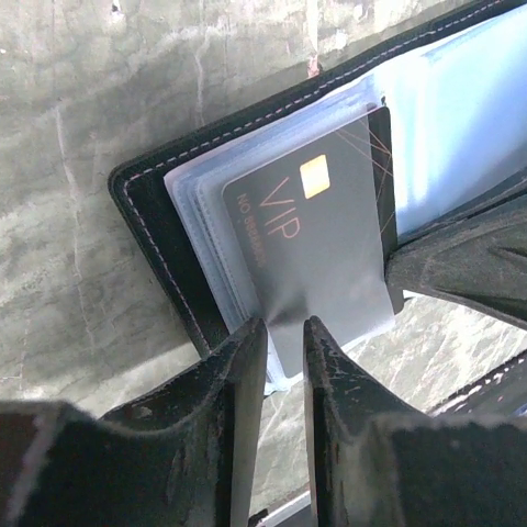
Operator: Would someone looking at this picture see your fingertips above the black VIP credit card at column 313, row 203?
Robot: Nope.
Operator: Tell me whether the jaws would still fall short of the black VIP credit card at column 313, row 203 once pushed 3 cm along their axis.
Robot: Nope
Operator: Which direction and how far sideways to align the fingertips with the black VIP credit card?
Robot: 1.0 cm to the right or so.
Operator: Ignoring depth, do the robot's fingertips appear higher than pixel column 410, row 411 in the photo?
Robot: Yep.
